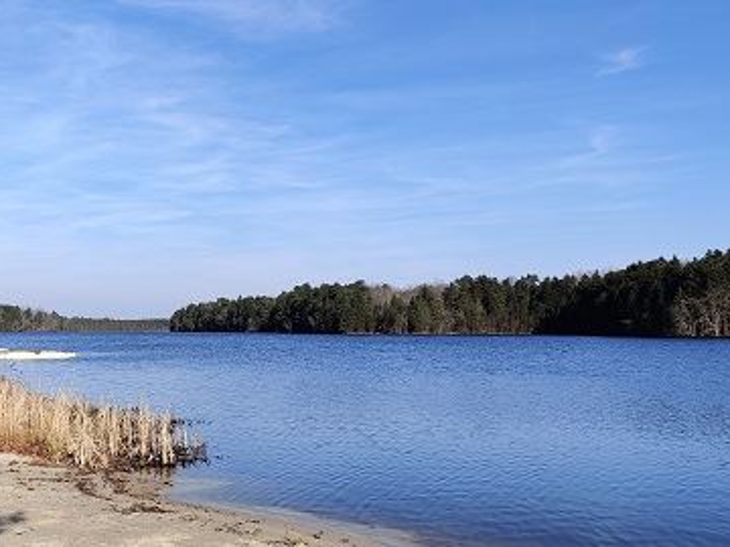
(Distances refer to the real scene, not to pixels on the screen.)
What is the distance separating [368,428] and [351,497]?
12.0 m

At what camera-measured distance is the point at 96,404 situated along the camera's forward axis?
1232 inches

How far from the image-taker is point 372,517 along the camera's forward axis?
16.9 meters

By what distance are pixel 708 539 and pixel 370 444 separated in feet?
39.0

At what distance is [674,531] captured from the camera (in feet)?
54.5

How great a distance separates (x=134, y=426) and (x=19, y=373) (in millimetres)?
34179

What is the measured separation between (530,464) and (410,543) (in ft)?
30.7

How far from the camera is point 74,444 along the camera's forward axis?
1951cm

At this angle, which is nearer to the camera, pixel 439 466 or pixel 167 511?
pixel 167 511

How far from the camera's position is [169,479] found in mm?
19721

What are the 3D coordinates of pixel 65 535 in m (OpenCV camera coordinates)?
(-3.50, 3.08, 11.21)

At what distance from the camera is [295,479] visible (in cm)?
2076

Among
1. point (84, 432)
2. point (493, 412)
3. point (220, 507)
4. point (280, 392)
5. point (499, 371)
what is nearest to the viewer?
point (220, 507)

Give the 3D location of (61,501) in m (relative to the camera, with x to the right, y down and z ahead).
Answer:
(-4.30, 3.24, 13.58)

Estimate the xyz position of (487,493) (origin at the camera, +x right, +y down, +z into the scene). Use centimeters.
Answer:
(243, 438, 1952)

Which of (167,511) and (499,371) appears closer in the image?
(167,511)

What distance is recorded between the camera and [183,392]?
4564 centimetres

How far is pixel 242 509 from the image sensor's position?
16841mm

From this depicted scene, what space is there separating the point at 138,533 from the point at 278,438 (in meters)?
16.0

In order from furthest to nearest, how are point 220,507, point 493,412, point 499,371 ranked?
point 499,371 → point 493,412 → point 220,507

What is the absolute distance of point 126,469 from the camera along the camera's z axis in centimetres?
2009

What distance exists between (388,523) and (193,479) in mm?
5427
